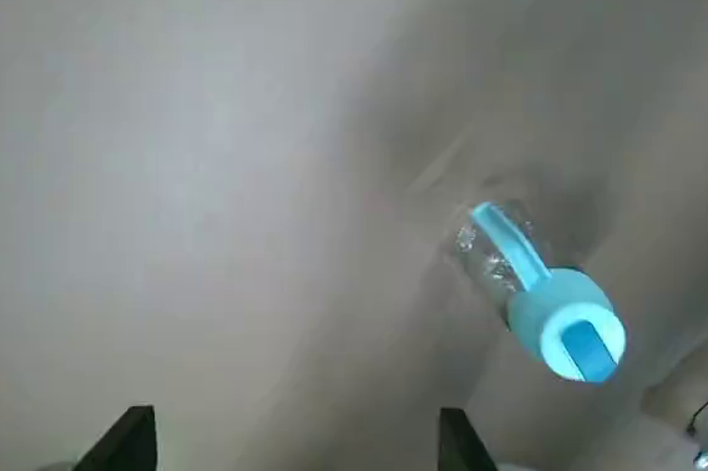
From the hand's current position, the light blue cap near column 561, row 314 is to the right.
The light blue cap near column 561, row 314 lies ahead of the gripper tips, along the gripper axis, by 161 millimetres.
